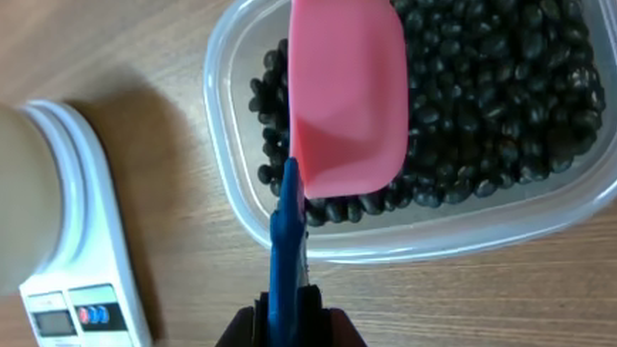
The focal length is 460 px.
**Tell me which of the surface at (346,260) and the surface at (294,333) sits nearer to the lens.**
The surface at (294,333)

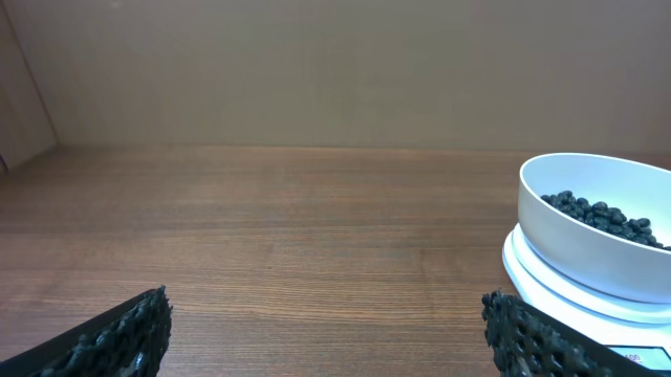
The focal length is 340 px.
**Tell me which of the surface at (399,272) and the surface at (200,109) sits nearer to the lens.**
The surface at (399,272)

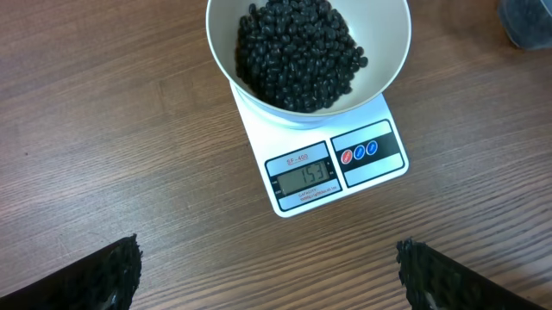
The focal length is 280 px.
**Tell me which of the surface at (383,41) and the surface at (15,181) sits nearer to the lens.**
The surface at (383,41)

